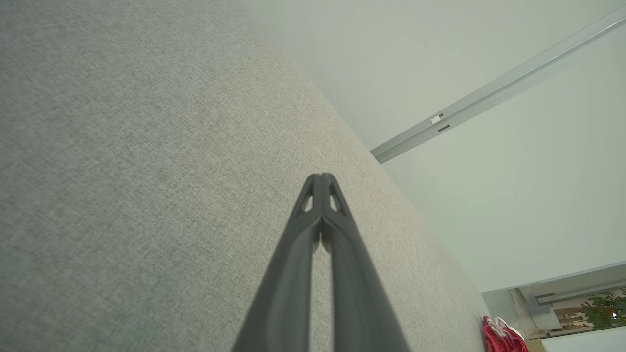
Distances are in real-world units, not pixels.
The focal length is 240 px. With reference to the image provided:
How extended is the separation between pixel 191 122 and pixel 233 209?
7.5 cm

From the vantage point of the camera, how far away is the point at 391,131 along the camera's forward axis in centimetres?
76.1

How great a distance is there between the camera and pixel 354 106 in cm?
73.1

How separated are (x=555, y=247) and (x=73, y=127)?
1.41 m

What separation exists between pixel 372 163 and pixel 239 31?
0.978ft

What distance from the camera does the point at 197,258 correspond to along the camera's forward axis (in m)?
0.14

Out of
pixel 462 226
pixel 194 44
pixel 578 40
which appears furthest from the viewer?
pixel 462 226

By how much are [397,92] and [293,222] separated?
696 millimetres

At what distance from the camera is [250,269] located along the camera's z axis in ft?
0.54

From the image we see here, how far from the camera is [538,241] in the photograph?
3.018 feet

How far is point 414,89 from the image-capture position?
669mm

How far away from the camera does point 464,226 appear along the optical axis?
0.94 metres

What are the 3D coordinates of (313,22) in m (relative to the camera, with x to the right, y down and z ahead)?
(-0.005, -0.379, 0.619)

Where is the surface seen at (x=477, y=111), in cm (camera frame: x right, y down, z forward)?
(46.4, -15.8, 67.2)

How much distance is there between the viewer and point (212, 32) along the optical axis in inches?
10.27

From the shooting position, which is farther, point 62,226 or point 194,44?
point 194,44

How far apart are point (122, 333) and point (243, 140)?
15.1cm

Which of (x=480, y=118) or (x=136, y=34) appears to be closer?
(x=136, y=34)

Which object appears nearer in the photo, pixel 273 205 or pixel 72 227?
pixel 72 227

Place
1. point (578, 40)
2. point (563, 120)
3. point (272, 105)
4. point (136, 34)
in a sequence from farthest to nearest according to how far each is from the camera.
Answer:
point (563, 120) → point (578, 40) → point (272, 105) → point (136, 34)

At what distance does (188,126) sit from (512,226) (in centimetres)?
115.6

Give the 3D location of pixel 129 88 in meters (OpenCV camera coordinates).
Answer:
(-0.128, -0.055, 0.160)

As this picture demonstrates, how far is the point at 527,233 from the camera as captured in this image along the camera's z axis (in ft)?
2.97
